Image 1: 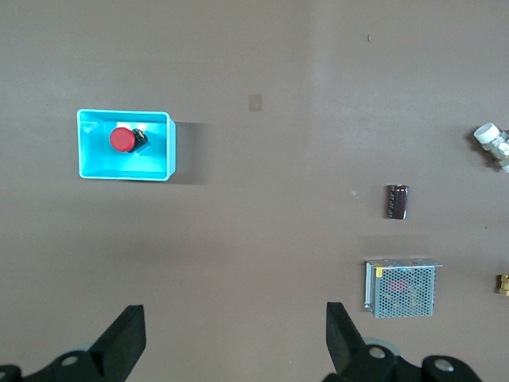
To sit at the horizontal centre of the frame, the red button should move right.
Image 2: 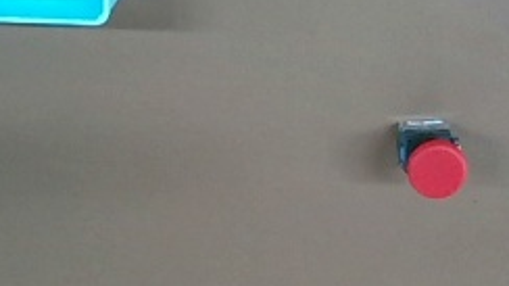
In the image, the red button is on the right.
